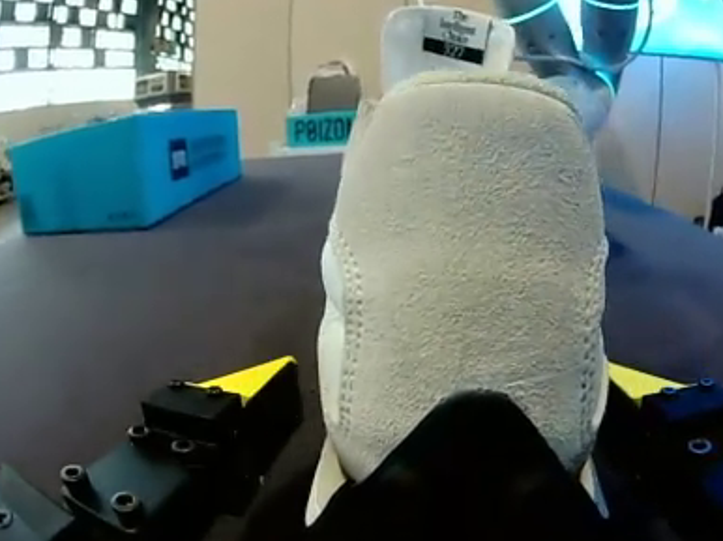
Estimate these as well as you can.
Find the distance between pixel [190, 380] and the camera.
roughly 18.6 cm
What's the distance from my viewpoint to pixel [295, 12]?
roughly 215.2 cm
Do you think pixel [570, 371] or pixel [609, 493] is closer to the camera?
pixel [570, 371]
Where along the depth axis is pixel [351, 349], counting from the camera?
roughly 8.4 cm
